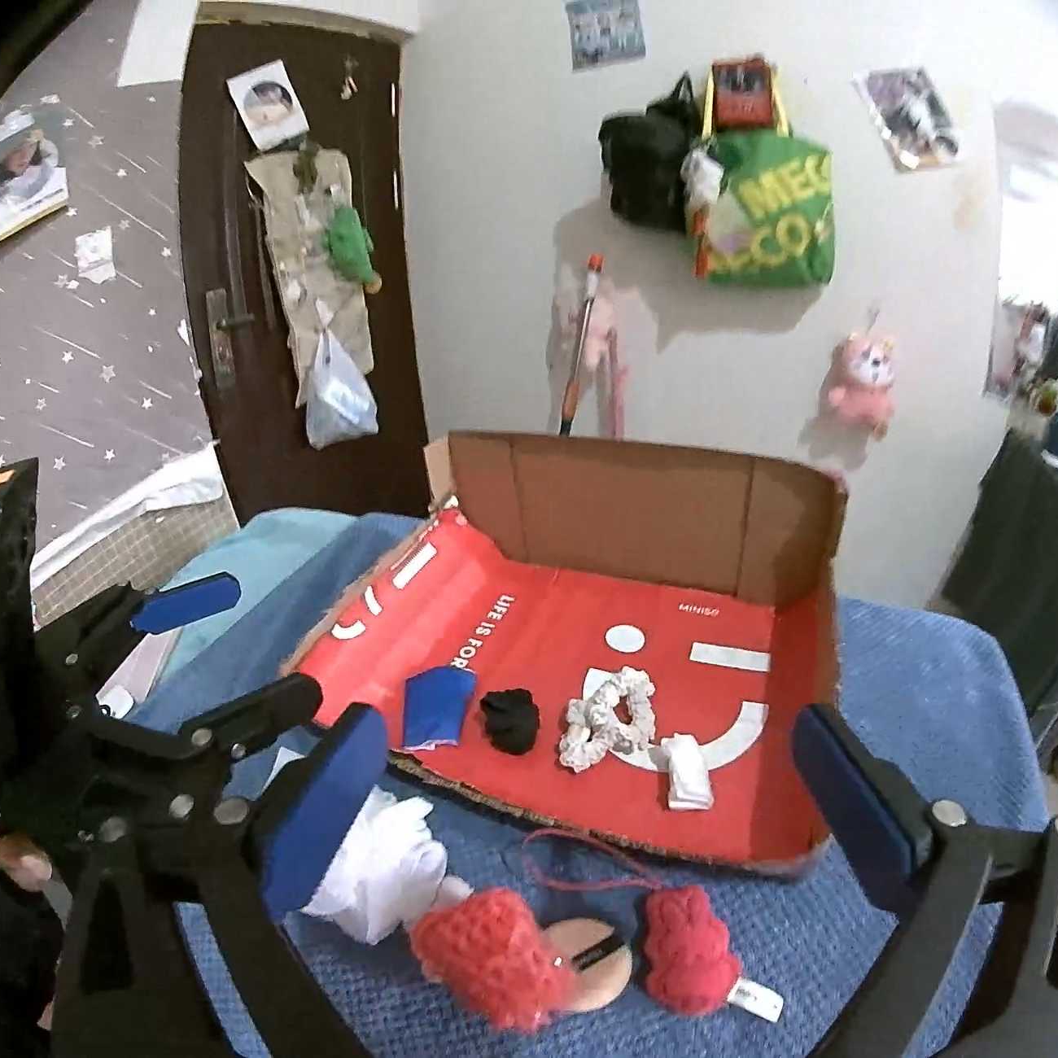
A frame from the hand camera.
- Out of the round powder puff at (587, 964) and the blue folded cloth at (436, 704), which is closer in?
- the round powder puff
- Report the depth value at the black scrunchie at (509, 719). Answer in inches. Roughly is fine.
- roughly 12 inches
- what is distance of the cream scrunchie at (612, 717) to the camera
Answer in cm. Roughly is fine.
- roughly 31 centimetres
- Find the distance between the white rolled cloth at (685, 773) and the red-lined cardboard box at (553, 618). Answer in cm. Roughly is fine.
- roughly 19 centimetres
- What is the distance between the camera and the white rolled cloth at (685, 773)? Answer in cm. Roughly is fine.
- roughly 28 centimetres
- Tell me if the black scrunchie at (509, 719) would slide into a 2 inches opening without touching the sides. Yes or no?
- yes
